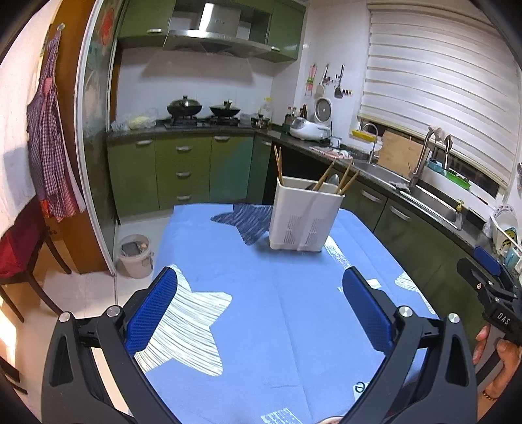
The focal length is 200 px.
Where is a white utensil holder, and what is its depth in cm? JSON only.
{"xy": [303, 215], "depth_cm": 42.0}
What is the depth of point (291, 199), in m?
0.40
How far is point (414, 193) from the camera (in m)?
0.86
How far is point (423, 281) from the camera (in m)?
0.67
